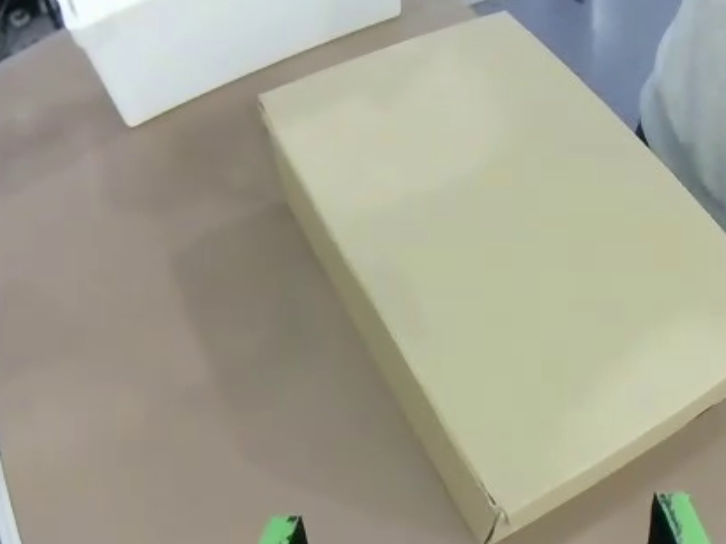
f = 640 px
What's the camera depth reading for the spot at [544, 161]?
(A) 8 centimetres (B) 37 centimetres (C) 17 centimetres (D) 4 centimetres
(B)
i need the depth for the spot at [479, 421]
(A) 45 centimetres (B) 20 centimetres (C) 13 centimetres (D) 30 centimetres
(D)
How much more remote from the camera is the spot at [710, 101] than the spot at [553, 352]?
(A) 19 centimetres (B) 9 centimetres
(A)
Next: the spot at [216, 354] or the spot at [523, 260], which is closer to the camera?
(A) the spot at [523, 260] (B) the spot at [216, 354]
(A)
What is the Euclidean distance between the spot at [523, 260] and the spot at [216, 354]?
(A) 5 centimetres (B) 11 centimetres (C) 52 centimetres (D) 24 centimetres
(D)
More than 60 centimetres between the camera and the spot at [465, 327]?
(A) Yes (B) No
(B)
